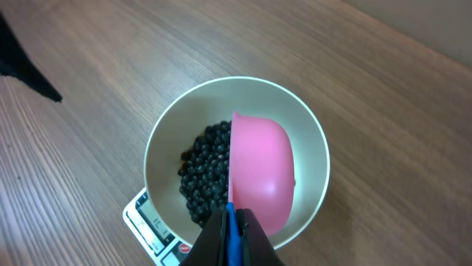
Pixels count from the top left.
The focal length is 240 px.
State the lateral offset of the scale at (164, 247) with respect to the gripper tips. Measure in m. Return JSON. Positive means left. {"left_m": 0.080}
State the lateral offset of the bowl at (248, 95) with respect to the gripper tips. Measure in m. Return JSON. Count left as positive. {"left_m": -0.015}
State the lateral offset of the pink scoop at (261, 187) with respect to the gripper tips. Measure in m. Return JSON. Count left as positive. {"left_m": -0.014}
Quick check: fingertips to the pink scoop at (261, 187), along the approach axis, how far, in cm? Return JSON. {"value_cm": 2.5}
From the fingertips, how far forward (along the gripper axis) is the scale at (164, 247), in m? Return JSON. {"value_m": 0.123}
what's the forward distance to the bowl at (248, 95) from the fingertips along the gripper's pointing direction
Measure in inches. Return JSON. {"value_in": 7.3}
